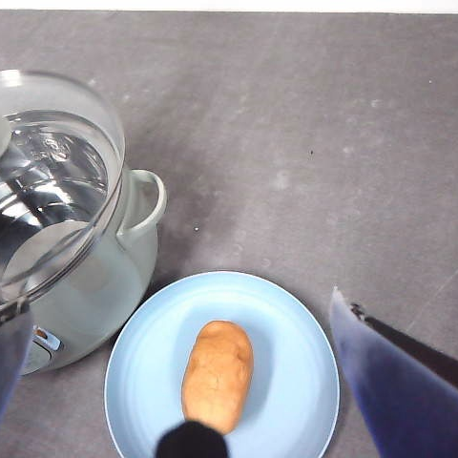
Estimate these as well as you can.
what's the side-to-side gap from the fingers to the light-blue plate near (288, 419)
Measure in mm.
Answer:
It comes to 86 millimetres to the right.
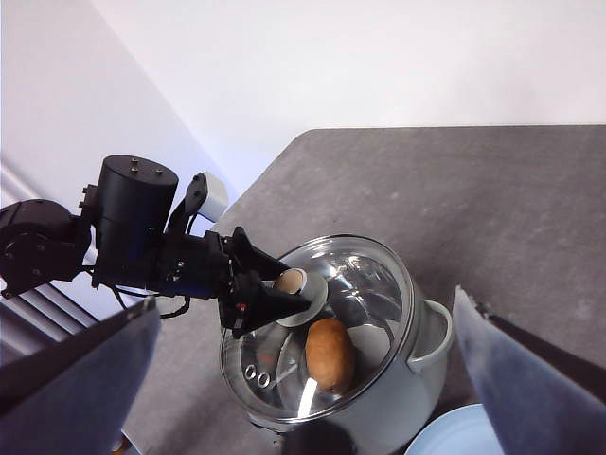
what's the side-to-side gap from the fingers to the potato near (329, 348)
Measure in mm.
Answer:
It comes to 21 millimetres to the right.
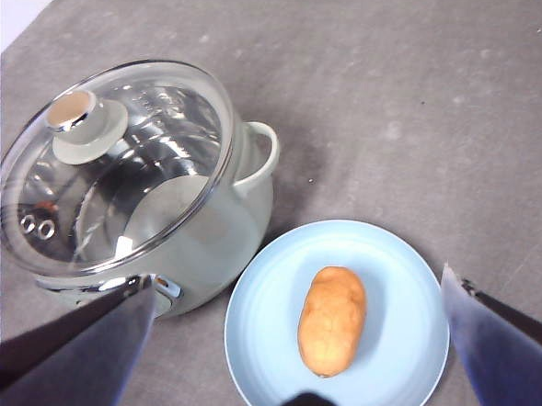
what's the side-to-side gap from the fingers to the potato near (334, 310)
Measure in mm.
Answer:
It comes to 27 millimetres to the right.
